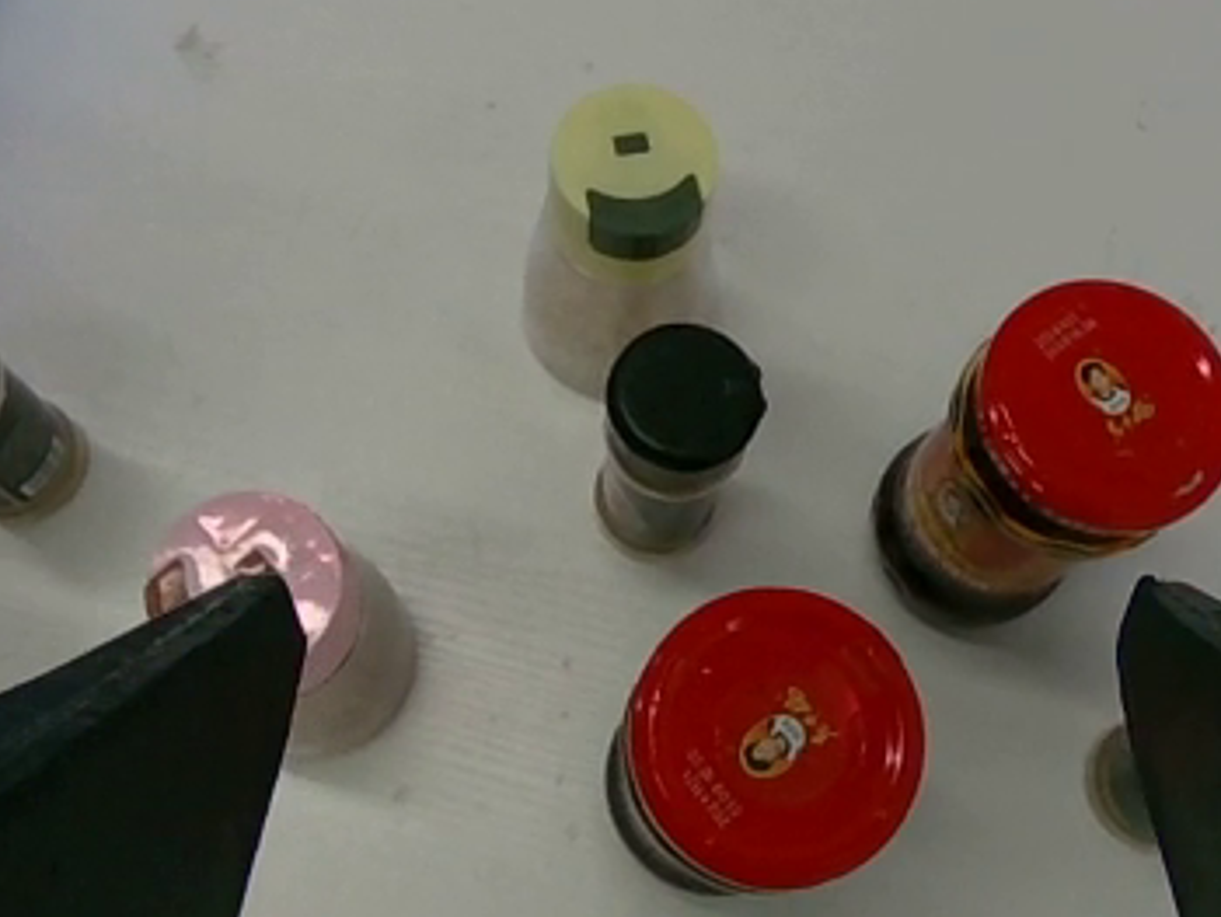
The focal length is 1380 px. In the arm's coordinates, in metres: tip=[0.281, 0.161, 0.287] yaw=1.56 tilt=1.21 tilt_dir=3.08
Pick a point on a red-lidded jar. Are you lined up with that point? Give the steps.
Red-lidded jar: at (762, 775)
Spot straight below the gripper: (626, 759)
Error right in the image ≈ 0.029 m
Error up in the image ≈ -0.004 m
Image right, in the arm's axes = (cos(yaw), sin(yaw)) = (cos(1.56), sin(1.56)) = (0.011, 1.000)
Image up, in the arm's axes = (-sin(yaw), cos(yaw)) = (-1.000, 0.011)
Move = error right × image right + error up × image up = 0.029 × (0.011, 1.000) + (-0.004) × (-1.000, 0.011) = (0.004, 0.029) m
Target = tip + move = (0.281, 0.161) + (0.004, 0.029) = (0.285, 0.190) m
Distance to move = √(0.004² + 0.029²) = 0.029 m
Lined up (within 0.02 m)? 0.029 ≥ 0.02, so no
